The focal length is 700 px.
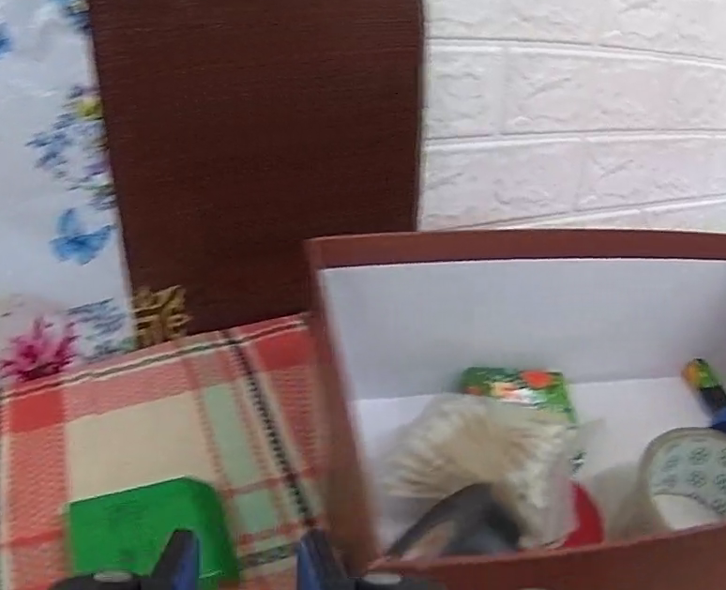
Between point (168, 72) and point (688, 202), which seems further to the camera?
point (688, 202)

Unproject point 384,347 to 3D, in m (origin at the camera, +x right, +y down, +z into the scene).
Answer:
(0.011, 0.027, 0.365)

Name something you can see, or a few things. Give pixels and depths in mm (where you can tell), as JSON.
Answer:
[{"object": "brown panel", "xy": [253, 128], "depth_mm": 400}, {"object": "green box", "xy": [145, 532]}, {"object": "marker", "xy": [703, 382], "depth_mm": 405}, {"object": "brown box", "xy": [619, 588], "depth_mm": 216}]

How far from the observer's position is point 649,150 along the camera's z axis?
1.959 feet

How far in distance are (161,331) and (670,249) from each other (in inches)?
12.25

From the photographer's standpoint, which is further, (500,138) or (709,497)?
(500,138)

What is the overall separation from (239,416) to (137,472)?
0.212 ft

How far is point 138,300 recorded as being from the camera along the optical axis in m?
0.413

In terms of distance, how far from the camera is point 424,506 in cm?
30.4

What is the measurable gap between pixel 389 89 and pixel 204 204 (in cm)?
13.7

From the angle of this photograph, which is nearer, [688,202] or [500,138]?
[500,138]

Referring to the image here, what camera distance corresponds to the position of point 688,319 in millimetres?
394

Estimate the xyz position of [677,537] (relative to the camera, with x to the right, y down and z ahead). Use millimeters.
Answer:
(104, 73, 200)

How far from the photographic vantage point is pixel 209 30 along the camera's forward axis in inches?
14.26

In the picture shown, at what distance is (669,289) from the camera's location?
1.246ft

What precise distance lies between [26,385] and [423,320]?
238mm

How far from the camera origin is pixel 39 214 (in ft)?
1.180

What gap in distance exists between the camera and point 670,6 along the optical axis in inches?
20.93
